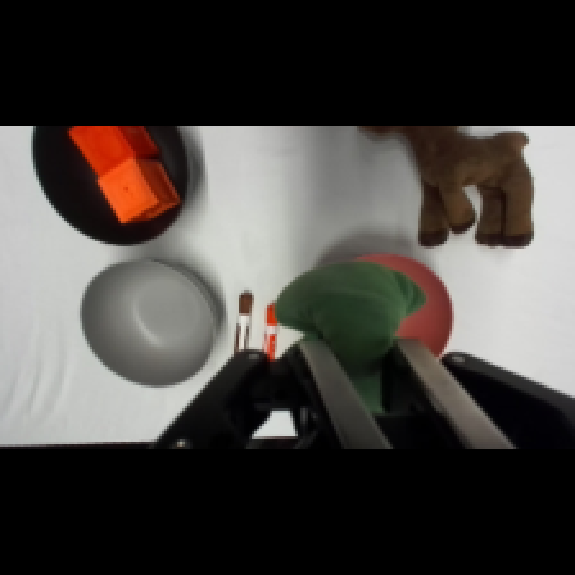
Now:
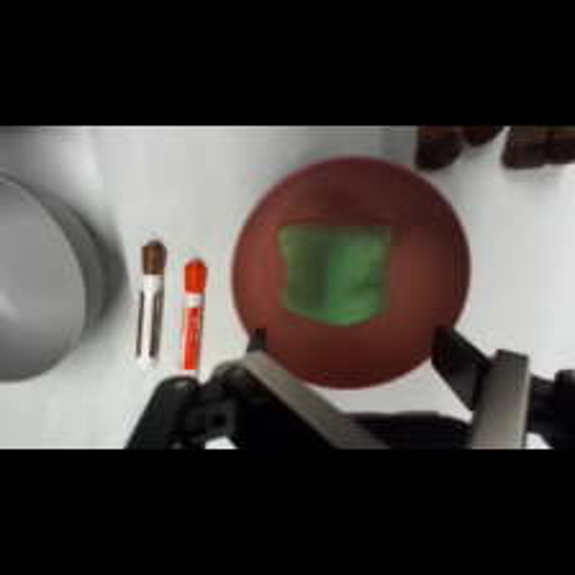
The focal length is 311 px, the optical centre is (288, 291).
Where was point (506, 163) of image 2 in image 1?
[479, 240]
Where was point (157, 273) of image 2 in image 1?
[248, 312]
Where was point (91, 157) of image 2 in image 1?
[206, 241]
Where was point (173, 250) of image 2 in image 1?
[258, 297]
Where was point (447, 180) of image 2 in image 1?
[440, 251]
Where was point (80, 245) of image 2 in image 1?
[210, 302]
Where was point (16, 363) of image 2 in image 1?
[161, 373]
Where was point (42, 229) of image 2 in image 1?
[172, 286]
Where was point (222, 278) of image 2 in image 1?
hidden
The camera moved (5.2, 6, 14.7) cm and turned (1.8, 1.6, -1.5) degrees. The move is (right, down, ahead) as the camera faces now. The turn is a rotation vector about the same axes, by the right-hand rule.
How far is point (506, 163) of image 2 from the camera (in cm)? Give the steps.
In image 1: (479, 240)
Lens distortion: small
Corrected for the turn = (479, 240) rotated by (-1.8, -1.6, 1.5) degrees = (468, 256)
Parallax in y = 256 - 163 = 93 px
Pixels from centre = 256 - 291 = -35 px
Depth = (focal length * move down - pixels from centre * move ahead) / parallax = (311 * 6 - (-35) * 14.7) / 93 = (1866 - (-514.5)) / 93 = 2380.5 / 93 = 25.6 cm
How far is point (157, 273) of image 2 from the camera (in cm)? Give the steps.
In image 1: (248, 312)
Lens distortion: small
Corrected for the turn = (248, 312) rotated by (-1.8, -1.6, 1.5) degrees = (238, 321)
Parallax in x = 238 - 157 = 81 px
Pixels from centre = 238 - 288 = -50 px
Depth = (focal length * move right - pixels from centre * move ahead) / parallax = (311 * 5.2 - (-50) * 14.7) / 81 = (1617.2 - (-735)) / 81 = 2352.2 / 81 = 29.0 cm
